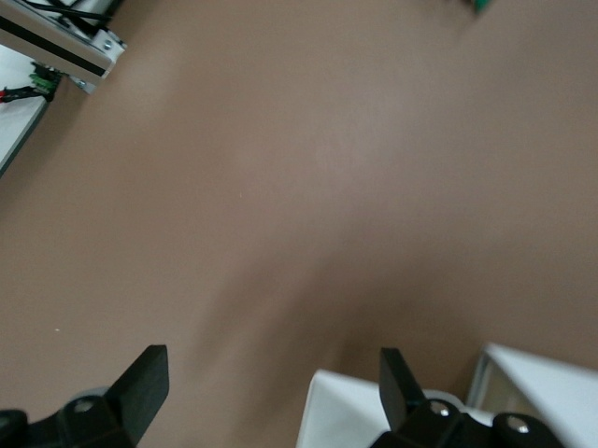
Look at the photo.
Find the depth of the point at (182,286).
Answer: 18.1 inches
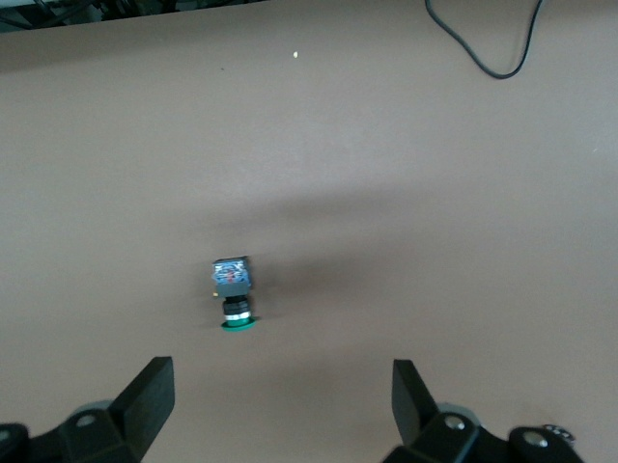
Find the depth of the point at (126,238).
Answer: 16.5 inches
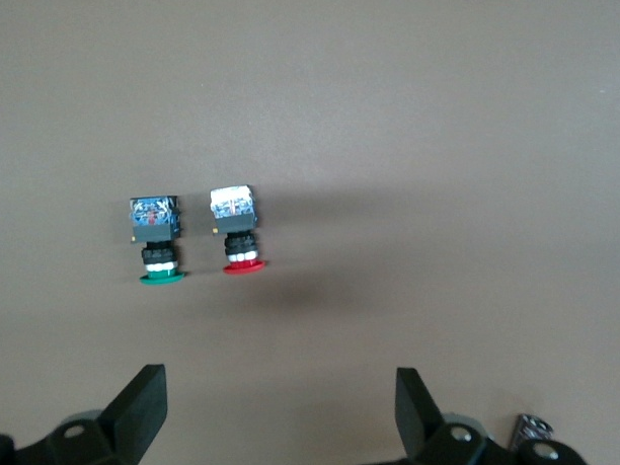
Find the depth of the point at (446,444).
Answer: 3.9 inches
